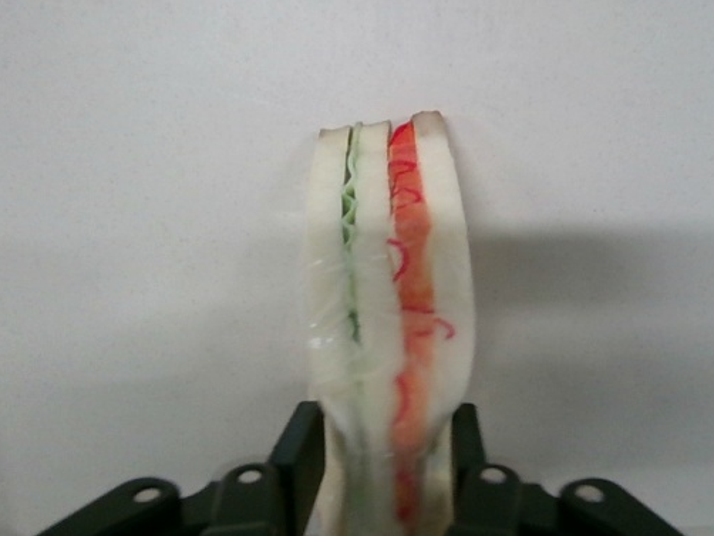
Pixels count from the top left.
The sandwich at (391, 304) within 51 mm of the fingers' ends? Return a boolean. True
